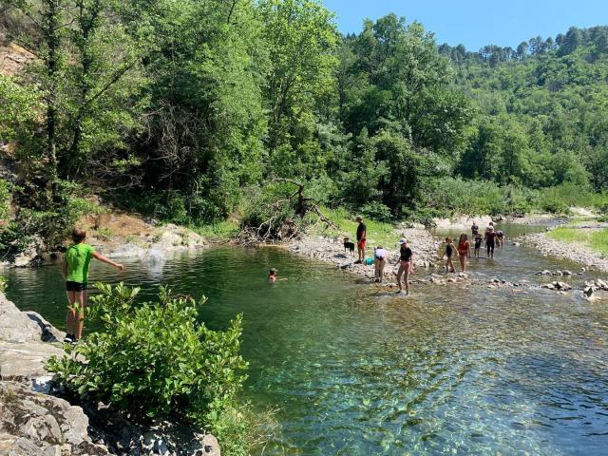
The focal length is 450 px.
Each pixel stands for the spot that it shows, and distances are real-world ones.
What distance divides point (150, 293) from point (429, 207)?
138ft

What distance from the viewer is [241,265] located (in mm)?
22828

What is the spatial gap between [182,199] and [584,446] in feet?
101

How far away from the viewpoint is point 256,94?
3853 cm

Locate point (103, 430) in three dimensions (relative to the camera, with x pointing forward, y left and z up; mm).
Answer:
(5156, 2322, -2344)

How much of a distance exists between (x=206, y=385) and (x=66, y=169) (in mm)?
25139

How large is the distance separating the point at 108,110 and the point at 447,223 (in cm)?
3856

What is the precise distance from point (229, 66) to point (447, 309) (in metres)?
26.4

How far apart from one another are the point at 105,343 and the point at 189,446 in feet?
5.34

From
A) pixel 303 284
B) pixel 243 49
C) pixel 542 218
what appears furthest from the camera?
pixel 542 218

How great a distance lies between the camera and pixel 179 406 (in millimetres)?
5777

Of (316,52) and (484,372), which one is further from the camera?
(316,52)

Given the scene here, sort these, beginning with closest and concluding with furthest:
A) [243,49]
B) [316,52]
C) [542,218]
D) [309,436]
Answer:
1. [309,436]
2. [243,49]
3. [316,52]
4. [542,218]

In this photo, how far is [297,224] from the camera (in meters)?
31.7

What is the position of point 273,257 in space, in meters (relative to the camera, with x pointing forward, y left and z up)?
(25.47, 1.76, -1.71)

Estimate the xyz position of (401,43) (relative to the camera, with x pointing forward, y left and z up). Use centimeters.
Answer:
(5969, -1303, 2472)

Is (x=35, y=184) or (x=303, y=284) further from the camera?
(x=35, y=184)

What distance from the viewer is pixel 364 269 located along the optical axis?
856 inches

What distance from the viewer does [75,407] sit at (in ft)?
16.6

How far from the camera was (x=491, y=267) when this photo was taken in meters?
23.6

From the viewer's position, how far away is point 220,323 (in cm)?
1307

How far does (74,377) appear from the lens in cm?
535

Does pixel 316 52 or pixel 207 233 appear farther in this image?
pixel 316 52
